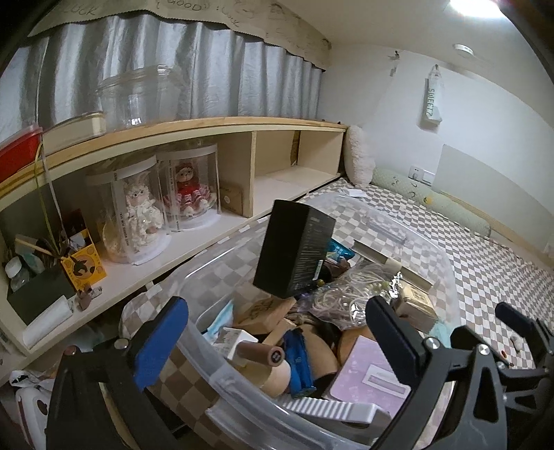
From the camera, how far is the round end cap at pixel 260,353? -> The range from the camera to the round end cap at pixel 260,353 is 141mm.
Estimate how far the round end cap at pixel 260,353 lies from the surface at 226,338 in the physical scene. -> A straight line from the surface at 226,338 to the round end cap at pixel 260,353 would be 54mm long.
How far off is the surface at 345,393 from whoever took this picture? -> In this image, the depth of the surface at 345,393 is roughly 130mm.
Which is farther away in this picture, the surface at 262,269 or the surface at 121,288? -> Of the surface at 262,269 and the surface at 121,288, the camera is farther from the surface at 121,288.
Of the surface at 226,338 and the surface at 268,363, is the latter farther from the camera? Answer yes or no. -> No.
